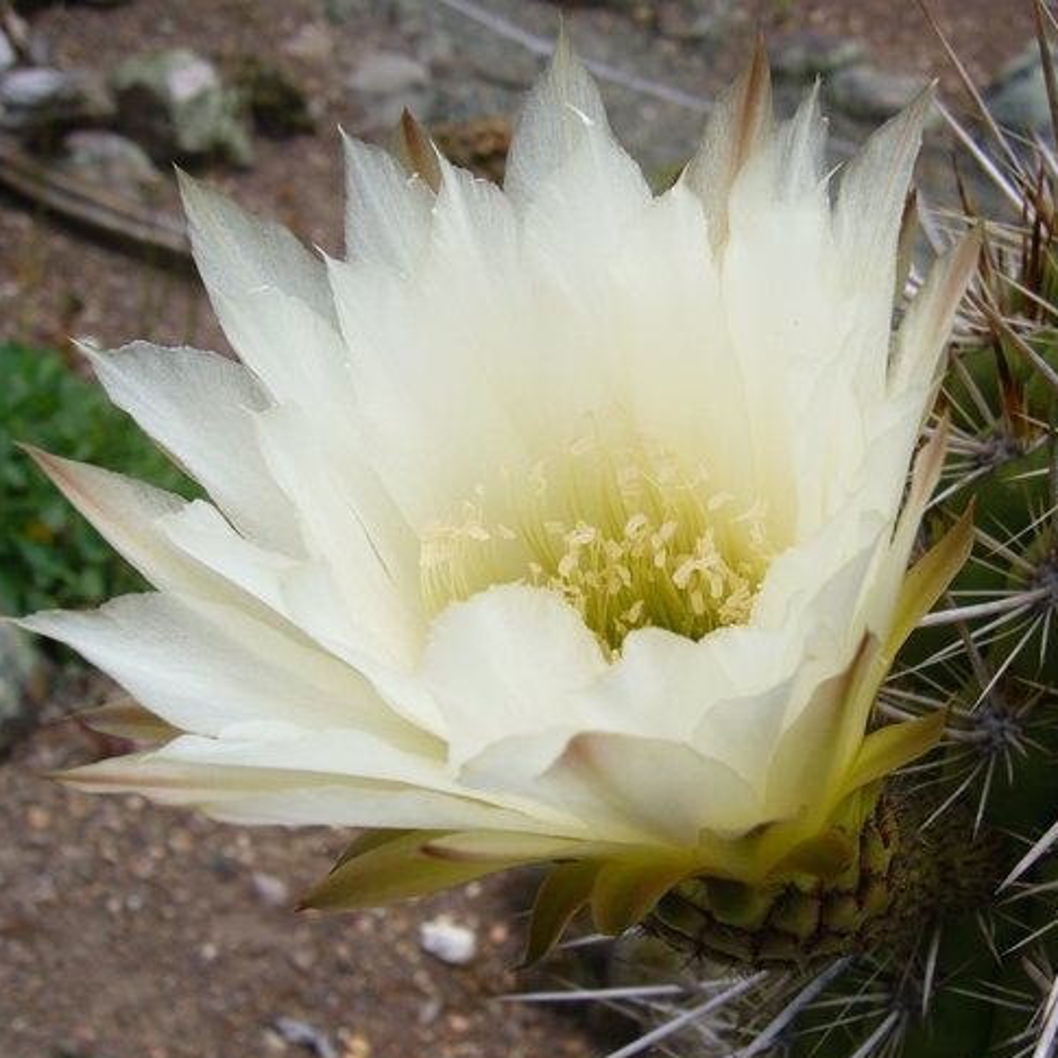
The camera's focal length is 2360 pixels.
Relative to the camera, the flower petal at (x=203, y=428) sits at a depth of 32.5 cm.
The depth of the cream-colored petal at (x=286, y=795) is 28.5 cm.
distance from the flower petal at (x=203, y=428) to the cream-colored petal at (x=286, y=795) is roughly 6.4 cm
